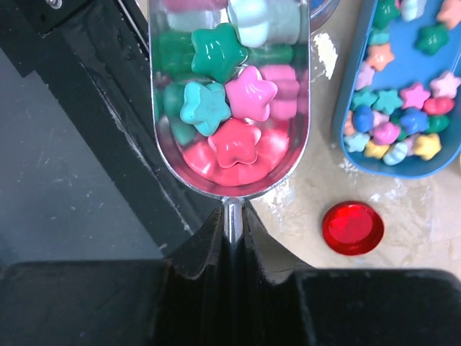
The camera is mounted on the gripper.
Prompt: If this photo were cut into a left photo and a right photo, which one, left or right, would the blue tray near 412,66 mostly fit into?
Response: Right

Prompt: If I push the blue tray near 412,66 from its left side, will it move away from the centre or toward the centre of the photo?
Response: Away from the centre

